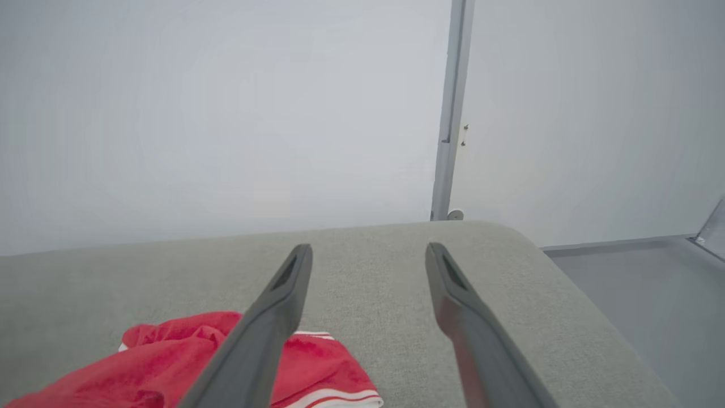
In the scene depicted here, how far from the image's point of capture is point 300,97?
55.0 cm

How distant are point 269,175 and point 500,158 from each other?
0.582m

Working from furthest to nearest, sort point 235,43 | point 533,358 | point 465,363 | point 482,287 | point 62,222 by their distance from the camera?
point 62,222
point 235,43
point 482,287
point 533,358
point 465,363

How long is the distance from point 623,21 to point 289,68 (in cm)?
75.0

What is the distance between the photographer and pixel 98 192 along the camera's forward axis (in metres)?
0.588

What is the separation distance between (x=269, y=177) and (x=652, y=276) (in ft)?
4.403

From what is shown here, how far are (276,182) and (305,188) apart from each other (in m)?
0.064

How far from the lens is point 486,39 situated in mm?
585

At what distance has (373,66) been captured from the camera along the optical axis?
541 millimetres

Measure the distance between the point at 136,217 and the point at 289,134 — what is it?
0.402 m

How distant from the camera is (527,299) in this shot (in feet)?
1.200

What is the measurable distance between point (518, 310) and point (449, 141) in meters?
0.433

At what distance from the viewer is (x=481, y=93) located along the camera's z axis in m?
0.642

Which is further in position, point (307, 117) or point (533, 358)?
point (307, 117)

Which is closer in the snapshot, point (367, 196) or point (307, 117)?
point (307, 117)

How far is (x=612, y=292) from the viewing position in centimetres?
89.8

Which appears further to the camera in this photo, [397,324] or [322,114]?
[322,114]

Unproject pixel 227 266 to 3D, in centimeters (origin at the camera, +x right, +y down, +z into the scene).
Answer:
(-20.1, 9.7, 42.4)

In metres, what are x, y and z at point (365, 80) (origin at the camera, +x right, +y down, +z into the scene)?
(0.008, -0.240, 0.552)

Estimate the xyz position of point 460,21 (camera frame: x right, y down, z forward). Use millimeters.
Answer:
(193, -351, 537)

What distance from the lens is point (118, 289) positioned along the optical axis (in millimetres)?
387

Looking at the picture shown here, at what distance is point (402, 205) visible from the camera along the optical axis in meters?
0.700

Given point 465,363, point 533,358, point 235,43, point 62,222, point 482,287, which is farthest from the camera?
point 62,222
